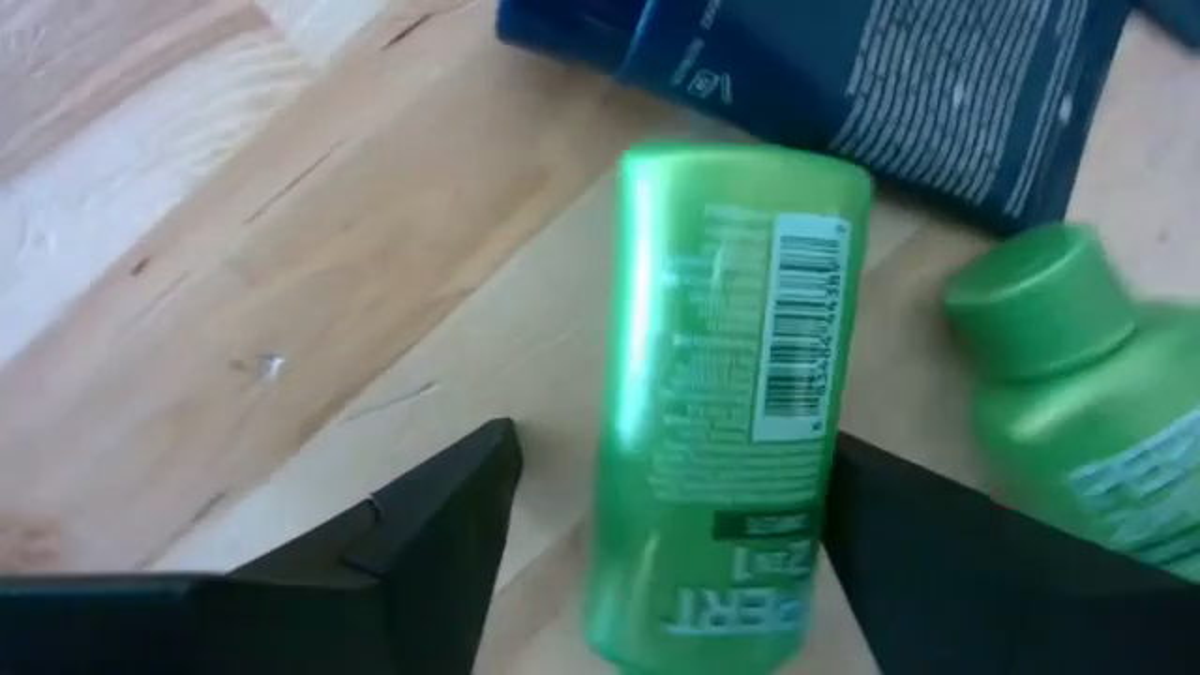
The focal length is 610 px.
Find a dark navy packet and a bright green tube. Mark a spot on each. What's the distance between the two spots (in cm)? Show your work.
Dark navy packet: at (844, 77), depth ≈ 8.0 cm
Bright green tube: at (722, 377), depth ≈ 7.5 cm
Gap in the image plane ≈ 4.3 cm
Depth gap = 8.0 - 7.5 = 0.5 cm
Distance = sqrt(gap in the image plane^2 + depth gap^2) = sqrt(4.3^2 + 0.5^2) = 4.3 cm
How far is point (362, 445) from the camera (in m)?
0.10
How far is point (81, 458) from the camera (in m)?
0.10
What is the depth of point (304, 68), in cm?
8.9
